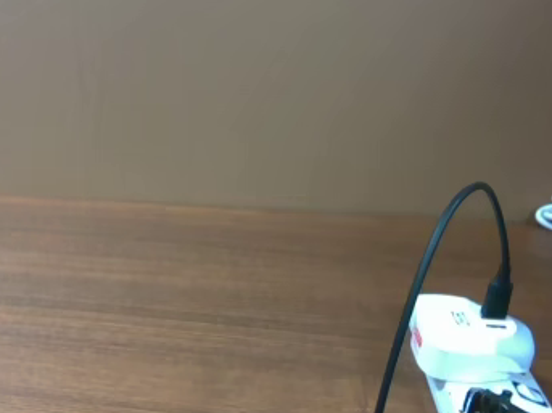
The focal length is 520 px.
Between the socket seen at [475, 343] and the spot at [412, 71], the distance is 0.337 m.
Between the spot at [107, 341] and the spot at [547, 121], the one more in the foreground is the spot at [107, 341].
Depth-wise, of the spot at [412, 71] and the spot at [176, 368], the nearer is the spot at [176, 368].
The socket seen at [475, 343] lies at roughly 0.336 m from the camera.
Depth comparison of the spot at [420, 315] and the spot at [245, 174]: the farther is the spot at [245, 174].
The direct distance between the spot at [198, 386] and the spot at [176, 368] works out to 0.025 m.
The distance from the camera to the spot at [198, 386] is 0.353 m.
